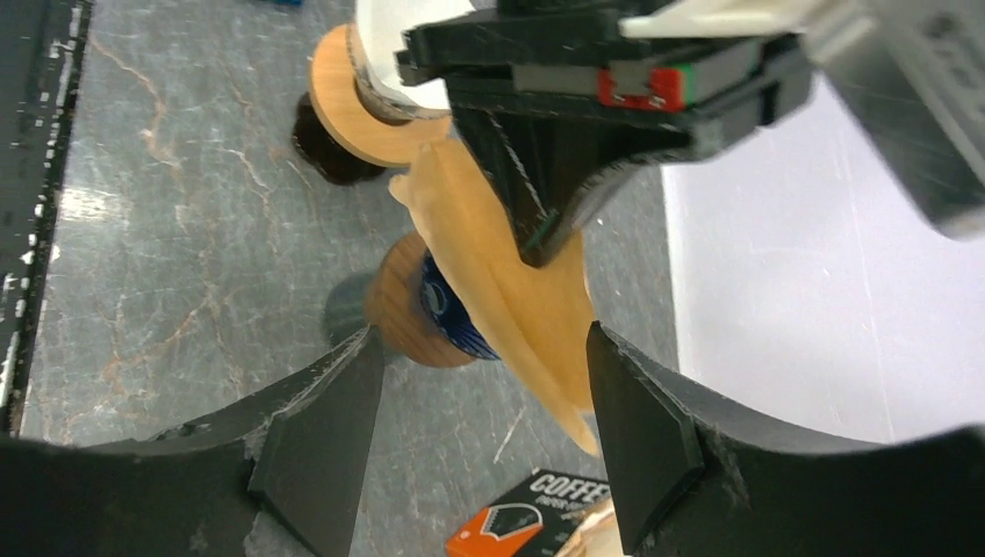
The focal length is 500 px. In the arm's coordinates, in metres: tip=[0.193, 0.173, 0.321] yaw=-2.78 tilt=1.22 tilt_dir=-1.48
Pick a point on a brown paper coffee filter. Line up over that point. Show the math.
Brown paper coffee filter: pixel (527, 304)
Spot straight below the gripper: (251, 378)
Error right in the image ≈ 0.042 m
Error up in the image ≈ 0.020 m
Image right, in the arm's axes = (cos(yaw), sin(yaw)) = (cos(-2.78), sin(-2.78)) = (-0.935, -0.354)
Image up, in the arm's axes = (-sin(yaw), cos(yaw)) = (0.354, -0.935)
Move = error right × image right + error up × image up = 0.042 × (-0.935, -0.354) + 0.020 × (0.354, -0.935) = (-0.032, -0.034) m
Goal = tip + move = (0.193, 0.173) + (-0.032, -0.034) = (0.161, 0.139) m
Length of the move = √((-0.032)² + (-0.034)²) = 0.047 m
Already lined up (within 0.02 m)? 0.047 ≥ 0.02, so no
